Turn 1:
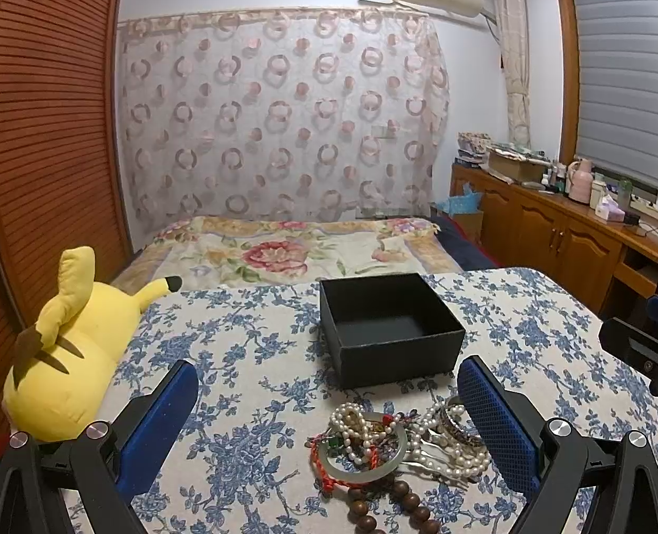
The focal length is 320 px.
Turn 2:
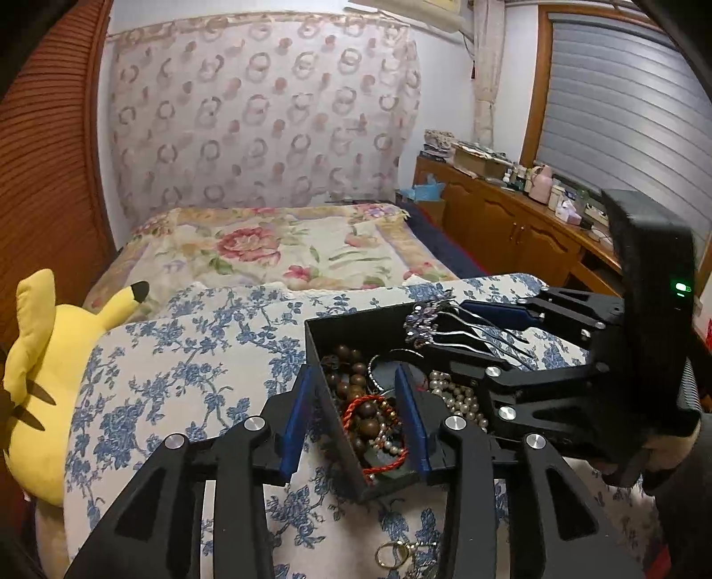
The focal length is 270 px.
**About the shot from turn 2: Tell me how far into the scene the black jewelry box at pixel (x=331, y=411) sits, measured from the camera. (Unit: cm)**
15.3 cm

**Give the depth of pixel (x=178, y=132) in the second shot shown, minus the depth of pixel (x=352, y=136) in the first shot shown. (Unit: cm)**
-80.2 cm

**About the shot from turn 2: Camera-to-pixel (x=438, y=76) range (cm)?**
156.4 cm

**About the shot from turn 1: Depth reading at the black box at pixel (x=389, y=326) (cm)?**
39.4 cm

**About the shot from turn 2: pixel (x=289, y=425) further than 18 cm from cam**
No

